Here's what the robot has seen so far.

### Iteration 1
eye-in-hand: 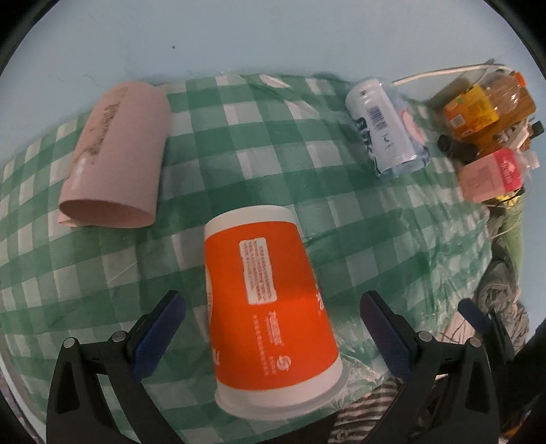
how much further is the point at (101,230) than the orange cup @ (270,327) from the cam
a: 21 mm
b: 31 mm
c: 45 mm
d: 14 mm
c: 45 mm
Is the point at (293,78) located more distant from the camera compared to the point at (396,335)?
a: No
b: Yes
b: Yes
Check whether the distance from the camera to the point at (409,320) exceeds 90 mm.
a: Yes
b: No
a: Yes
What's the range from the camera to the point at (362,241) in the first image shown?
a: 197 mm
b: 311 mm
a: 197 mm
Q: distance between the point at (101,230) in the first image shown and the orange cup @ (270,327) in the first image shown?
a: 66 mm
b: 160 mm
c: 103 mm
b: 160 mm

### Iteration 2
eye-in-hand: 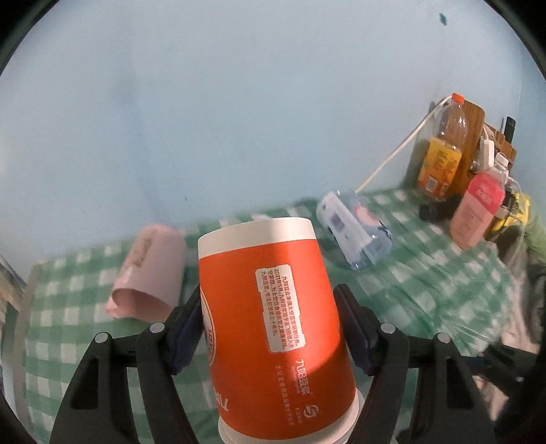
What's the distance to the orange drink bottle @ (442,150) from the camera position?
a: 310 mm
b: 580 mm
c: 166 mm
a: 310 mm
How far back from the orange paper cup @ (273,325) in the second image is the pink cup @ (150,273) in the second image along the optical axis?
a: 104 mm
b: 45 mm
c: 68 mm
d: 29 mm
a: 104 mm
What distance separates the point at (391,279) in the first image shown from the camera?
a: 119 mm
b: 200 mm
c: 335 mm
b: 200 mm
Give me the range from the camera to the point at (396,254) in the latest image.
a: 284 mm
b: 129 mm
a: 284 mm
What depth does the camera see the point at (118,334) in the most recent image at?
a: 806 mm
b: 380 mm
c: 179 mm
c: 179 mm
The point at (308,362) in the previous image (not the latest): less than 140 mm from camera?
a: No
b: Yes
b: Yes
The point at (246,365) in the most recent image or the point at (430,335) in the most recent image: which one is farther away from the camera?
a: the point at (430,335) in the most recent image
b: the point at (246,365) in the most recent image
a: the point at (430,335) in the most recent image
